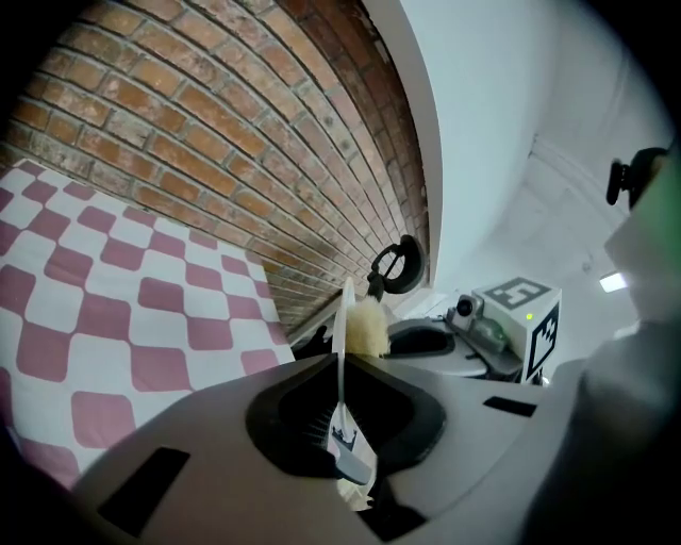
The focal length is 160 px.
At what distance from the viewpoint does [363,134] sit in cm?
38.4

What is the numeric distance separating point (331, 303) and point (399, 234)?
2.015 ft

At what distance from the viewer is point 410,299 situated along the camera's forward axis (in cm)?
248.0

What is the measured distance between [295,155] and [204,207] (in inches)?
10.63

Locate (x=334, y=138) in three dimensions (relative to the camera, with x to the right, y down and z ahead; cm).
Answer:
(-1.1, -37.2, 36.4)

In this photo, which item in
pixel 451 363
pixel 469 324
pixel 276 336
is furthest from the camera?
pixel 276 336

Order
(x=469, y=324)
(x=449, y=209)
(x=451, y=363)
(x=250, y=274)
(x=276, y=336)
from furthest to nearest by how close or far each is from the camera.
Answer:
1. (x=449, y=209)
2. (x=250, y=274)
3. (x=276, y=336)
4. (x=469, y=324)
5. (x=451, y=363)

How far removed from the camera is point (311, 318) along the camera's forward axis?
3.608 ft

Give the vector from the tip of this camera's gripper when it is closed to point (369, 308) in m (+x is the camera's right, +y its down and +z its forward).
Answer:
(0.014, -0.029, 0.002)

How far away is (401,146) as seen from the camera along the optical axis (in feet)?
1.517

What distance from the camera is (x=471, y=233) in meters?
1.251

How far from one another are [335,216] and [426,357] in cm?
55.5

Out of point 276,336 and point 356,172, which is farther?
point 356,172

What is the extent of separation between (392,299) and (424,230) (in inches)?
46.67

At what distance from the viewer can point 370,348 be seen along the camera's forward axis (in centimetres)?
10.8

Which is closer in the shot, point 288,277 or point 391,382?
point 391,382

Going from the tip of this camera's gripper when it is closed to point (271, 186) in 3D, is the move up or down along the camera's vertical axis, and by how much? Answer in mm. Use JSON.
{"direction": "up", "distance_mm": 293}

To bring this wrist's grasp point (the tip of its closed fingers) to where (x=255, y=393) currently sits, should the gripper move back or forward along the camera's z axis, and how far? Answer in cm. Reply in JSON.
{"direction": "back", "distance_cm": 5.6}

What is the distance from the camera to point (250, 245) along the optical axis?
19.17 inches

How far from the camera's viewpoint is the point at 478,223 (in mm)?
1133

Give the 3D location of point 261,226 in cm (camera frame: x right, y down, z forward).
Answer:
(-24.0, -15.0, 45.9)

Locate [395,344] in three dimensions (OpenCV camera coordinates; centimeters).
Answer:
(5.6, 6.9, 14.6)

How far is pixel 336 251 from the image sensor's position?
0.738m

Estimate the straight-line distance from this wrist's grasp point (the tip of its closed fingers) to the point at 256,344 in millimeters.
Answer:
283

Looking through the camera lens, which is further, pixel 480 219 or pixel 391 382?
pixel 480 219

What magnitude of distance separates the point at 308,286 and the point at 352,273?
0.929 feet

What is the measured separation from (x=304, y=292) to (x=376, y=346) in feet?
2.531
